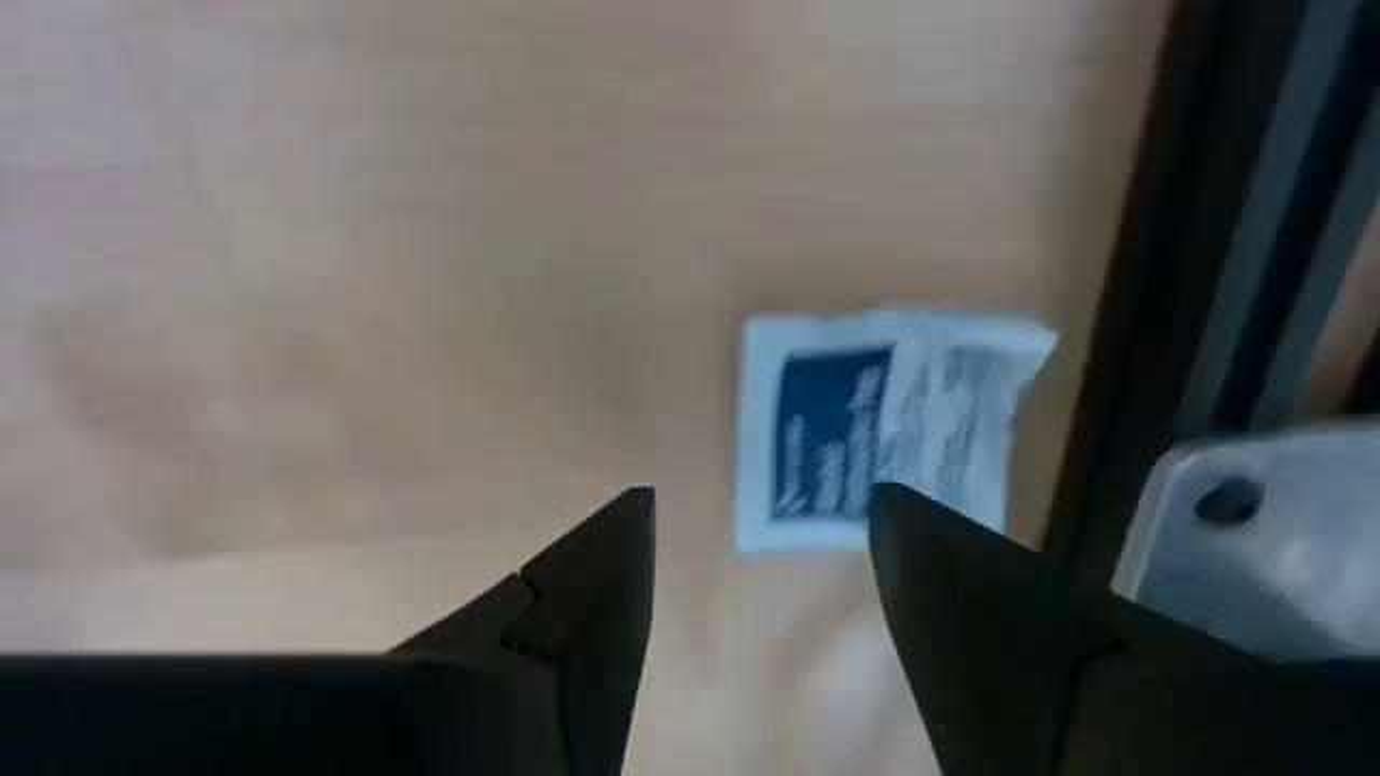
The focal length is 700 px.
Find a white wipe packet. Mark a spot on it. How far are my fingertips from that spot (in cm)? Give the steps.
Where the fingertips would meet: at (759, 511), depth ~ 10.9 cm
White wipe packet: at (885, 389), depth ~ 12.4 cm
Forward = object depth - fingertip depth = 12.4 - 10.9 = 1.5 cm
Right of the fingertips ~ 2.4 cm
Down from the fingertips ~ -1.9 cm
Total distance = sqrt(forward**2 + right**2 + down**2) = sqrt(1.5**2 + 2.4**2 + (-1.9)**2) = 3.4 cm
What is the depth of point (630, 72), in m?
0.096
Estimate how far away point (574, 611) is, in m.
0.065
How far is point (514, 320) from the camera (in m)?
0.111
